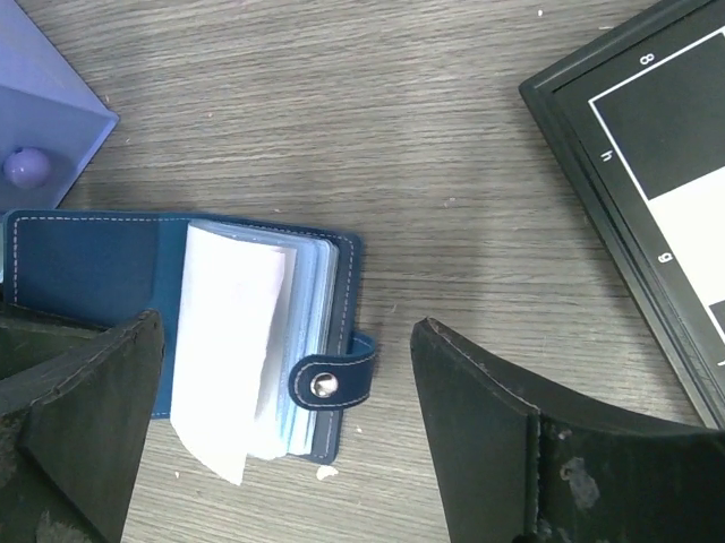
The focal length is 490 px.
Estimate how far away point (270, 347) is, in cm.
18.5
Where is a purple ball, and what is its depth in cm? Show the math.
Position in the image: (27, 169)
Opposite edges: (27, 148), (27, 188)
Size in the image = 188 - 148 = 40 px
Actual size ≈ 1.8 cm
Depth = focal length * actual size / size in the image = 490 * 1.8 / 40 = 22.1 cm
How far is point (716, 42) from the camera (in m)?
0.14
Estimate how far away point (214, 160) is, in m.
0.23
